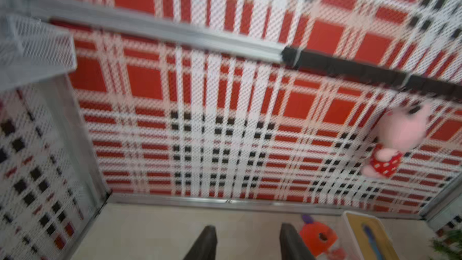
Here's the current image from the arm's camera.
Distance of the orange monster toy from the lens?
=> 17.2in
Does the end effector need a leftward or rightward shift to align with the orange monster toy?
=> right
